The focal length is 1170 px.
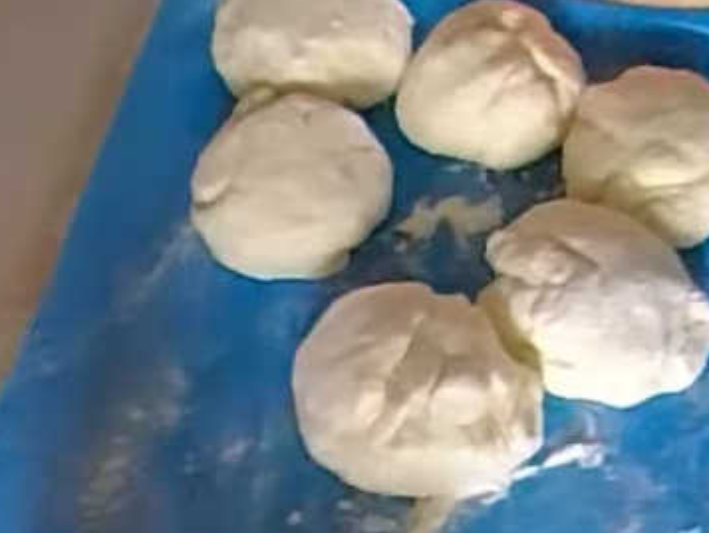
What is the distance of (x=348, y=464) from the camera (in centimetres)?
47.5

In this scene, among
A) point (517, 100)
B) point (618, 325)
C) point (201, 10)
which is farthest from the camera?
point (201, 10)

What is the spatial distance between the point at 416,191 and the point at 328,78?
6.7 cm

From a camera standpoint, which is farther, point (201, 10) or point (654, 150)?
point (201, 10)

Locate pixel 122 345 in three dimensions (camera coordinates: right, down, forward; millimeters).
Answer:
(-101, 34, 549)

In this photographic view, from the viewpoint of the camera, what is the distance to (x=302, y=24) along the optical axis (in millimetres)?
544

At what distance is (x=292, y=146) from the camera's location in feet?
1.707

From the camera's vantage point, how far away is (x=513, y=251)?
49.5 centimetres

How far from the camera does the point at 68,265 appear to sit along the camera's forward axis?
22.37 inches

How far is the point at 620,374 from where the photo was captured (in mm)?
474

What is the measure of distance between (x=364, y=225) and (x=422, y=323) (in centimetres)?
7.4

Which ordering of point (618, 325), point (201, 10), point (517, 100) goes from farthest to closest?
point (201, 10) > point (517, 100) > point (618, 325)

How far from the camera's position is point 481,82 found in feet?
1.709

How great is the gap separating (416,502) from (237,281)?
0.135 meters

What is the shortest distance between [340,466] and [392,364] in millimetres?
50

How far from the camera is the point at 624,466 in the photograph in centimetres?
47.6

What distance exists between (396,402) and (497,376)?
0.041 metres

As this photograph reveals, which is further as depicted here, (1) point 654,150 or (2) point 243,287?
(2) point 243,287

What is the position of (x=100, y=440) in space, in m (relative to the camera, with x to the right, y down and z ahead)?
(-0.105, 0.073, 0.523)

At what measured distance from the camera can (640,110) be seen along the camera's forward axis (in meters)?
0.505

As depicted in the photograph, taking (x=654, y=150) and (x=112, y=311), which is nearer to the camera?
(x=654, y=150)

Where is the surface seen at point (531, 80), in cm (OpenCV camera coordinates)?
(8.0, -8.5, 52.7)

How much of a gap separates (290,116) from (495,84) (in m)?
0.093
